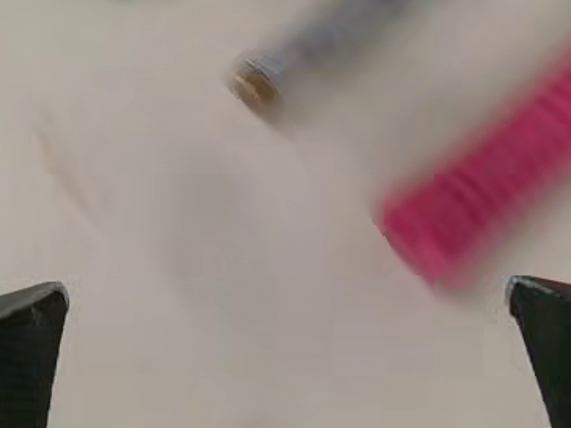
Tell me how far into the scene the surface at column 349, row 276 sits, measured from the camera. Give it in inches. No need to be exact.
The surface at column 349, row 276 sits about 6 in away.
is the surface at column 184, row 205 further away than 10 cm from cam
Yep.
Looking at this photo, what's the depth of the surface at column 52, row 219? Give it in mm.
The surface at column 52, row 219 sits about 156 mm away.
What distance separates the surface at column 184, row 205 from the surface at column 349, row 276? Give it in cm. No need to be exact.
approx 5 cm
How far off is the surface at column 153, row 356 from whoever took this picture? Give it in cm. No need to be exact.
Around 14 cm.
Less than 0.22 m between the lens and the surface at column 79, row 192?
Yep.
